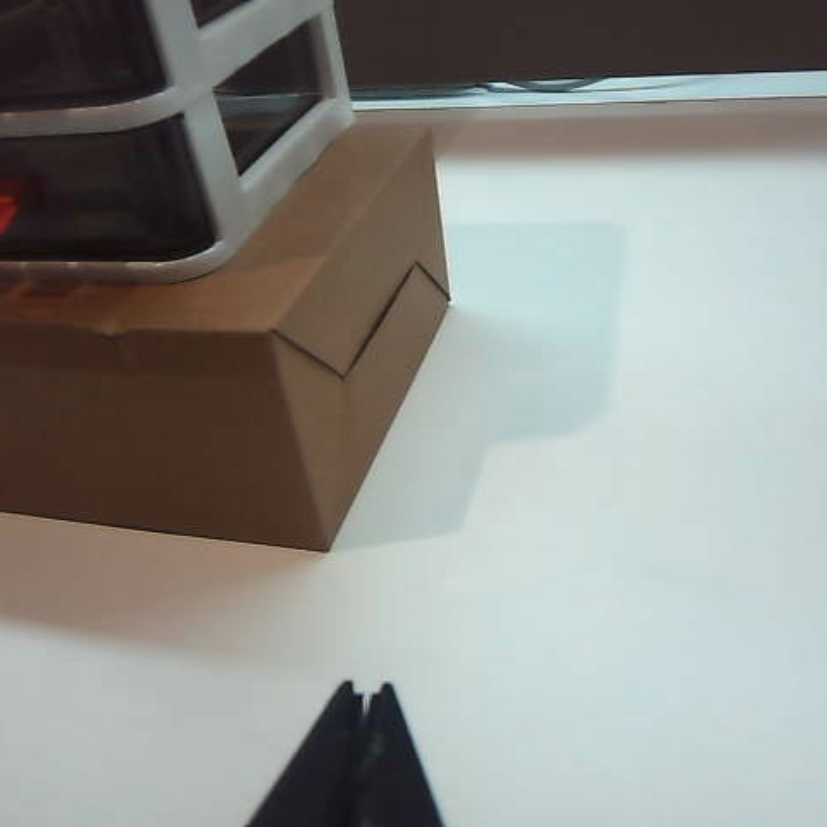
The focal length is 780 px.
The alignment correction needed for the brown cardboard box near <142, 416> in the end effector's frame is 9.4 cm to the left and 5.6 cm down.
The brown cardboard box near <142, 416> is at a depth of 26.0 cm.
